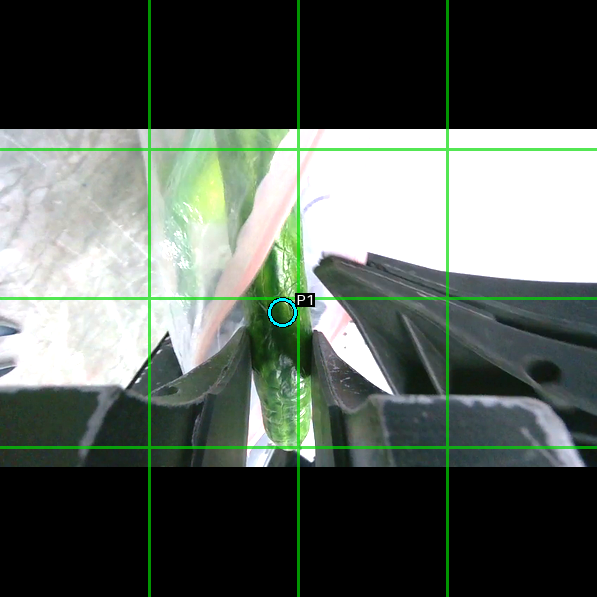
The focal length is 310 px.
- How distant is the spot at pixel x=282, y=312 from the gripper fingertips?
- 30mm
